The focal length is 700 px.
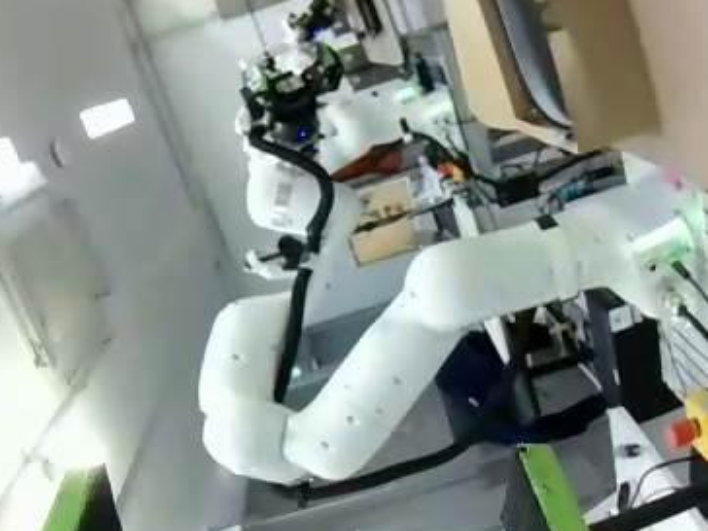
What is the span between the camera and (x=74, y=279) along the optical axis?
3148 mm

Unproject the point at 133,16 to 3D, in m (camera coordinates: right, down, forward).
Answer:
(-1.658, -1.939, 5.040)

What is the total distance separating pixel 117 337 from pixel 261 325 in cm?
263.7

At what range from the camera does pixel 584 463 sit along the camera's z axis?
11.736ft

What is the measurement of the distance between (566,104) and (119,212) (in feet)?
12.073

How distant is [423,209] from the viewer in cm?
333.1

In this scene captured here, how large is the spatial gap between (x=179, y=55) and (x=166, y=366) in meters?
2.560

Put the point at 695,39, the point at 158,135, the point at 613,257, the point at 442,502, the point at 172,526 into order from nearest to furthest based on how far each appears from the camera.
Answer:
1. the point at 695,39
2. the point at 613,257
3. the point at 172,526
4. the point at 442,502
5. the point at 158,135

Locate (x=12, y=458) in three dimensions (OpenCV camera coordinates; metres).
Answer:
(-1.228, 0.701, 2.291)

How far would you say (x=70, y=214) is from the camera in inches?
128.63

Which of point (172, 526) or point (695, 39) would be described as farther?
point (172, 526)

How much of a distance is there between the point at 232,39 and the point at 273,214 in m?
4.433

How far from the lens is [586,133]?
579 mm

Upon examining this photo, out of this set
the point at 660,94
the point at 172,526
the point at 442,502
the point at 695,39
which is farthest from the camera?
the point at 442,502

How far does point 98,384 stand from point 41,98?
4.928 feet

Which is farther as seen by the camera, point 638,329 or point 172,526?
point 172,526

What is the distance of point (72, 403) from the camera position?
2812 millimetres

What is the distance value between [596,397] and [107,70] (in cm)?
356.2

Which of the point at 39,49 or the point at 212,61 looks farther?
the point at 212,61

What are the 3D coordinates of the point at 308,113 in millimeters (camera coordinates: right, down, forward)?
(-65, -224, 1028)

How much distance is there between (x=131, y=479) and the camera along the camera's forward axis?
10.181 ft

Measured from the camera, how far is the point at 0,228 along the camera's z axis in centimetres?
265.5

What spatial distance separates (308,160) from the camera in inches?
40.60
